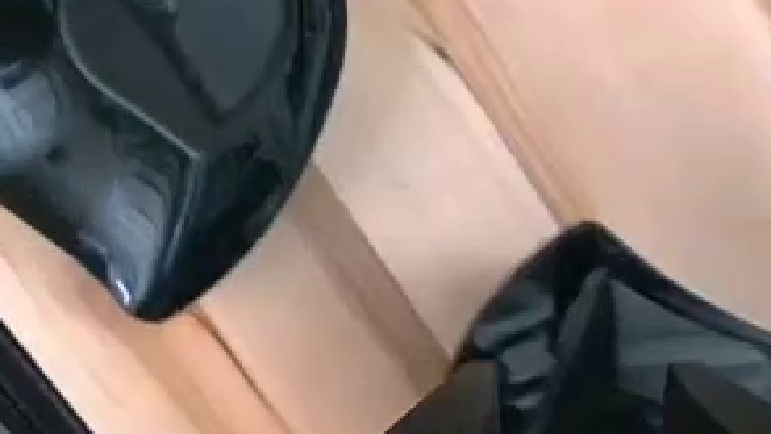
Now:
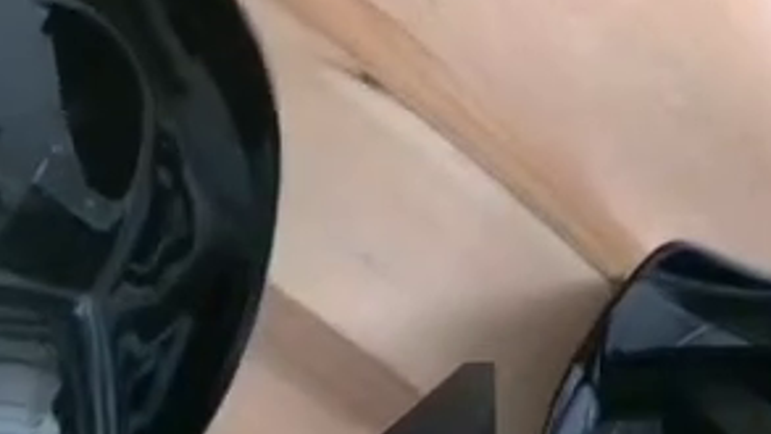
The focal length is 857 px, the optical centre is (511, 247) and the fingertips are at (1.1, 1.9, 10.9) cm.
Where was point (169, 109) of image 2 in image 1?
[298, 38]
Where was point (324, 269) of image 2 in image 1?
[370, 186]
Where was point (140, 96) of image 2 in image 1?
[282, 21]
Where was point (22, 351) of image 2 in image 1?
[144, 166]
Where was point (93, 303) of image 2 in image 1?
[201, 159]
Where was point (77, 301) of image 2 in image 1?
[192, 155]
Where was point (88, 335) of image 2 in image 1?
[190, 172]
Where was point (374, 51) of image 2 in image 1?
[451, 32]
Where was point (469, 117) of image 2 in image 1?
[507, 103]
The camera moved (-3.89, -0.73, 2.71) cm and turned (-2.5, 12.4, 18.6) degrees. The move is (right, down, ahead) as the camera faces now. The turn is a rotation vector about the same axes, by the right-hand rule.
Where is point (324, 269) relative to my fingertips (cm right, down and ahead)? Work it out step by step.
In image 1: (370, 186)
Lens distortion: small
Without the rotation = (370, 186) rotated by (2.5, -12.4, -18.6) degrees = (152, 226)
Shift in x = 152 - 324 = -172 px
Pixels from centre = 152 - 511 = -359 px
Depth = (focal length * move right - pixels from centre * move ahead) / shift = (857 * (-3.89) - (-359) * 2.71) / (-172) = (-3333.73 - (-972.89)) / (-172) = -2360.84 / (-172) = 13.7 cm
Right of the camera = (x - centre x) * depth / focal length = (324 - 511) * 13.7 / 857 = -3.0 cm
Down from the camera = (y - centre y) * depth / focal length = (269 - 247) * 13.7 / 857 = 0.4 cm
From the fingertips = (right, down, depth) - fingertips = (-3.0, 0.4, 13.7) - (1.1, 1.9, 10.9) = (-4.1, -1.5, 2.8) cm
Between the fingers? no
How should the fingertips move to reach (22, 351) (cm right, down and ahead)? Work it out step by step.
In image 1: (144, 166)
Lens distortion: small
Without the rotation = (144, 166) rotated by (2.5, -12.4, -18.6) degrees = (-115, 286)
Shift in x = -115 - 22 = -137 px
Pixels from centre = -115 - 511 = -626 px
Depth = (focal length * move right - pixels from centre * move ahead) / shift = (857 * (-3.89) - (-626) * 2.71) / (-137) = (-3333.73 - (-1696.46)) / (-137) = -1637.27 / (-137) = 12.0 cm
Right of the camera = (x - centre x) * depth / focal length = (22 - 511) * 12.0 / 857 = -6.8 cm
Down from the camera = (y - centre y) * depth / focal length = (351 - 247) * 12.0 / 857 = 1.5 cm
From the fingertips = (right, down, depth) - fingertips = (-6.8, 1.5, 12.0) - (1.1, 1.9, 10.9) = (-7.9, -0.4, 1.1) cm
Between the fingers? no
